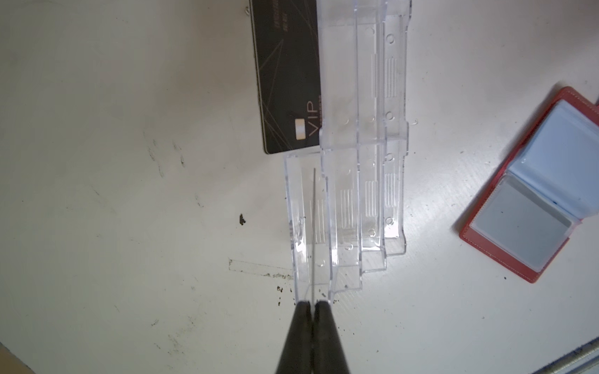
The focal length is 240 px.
[request] Please compare point 509,257 and point 300,127 and say which is nearer to the camera.
[reply] point 300,127
[request] What's the camera depth reading for point 400,297 in cm? Digits only.
[reply] 25.9
[request] Point 314,104 closer than 30 cm to the lens? Reply YES or NO.
[reply] YES
[request] For this image, is point 411,210 less than 56 cm away from the camera? Reply YES or NO.
[reply] YES
[request] Checking: how far is point 153,139 from point 400,297 in cm? Digits only.
[reply] 30.0
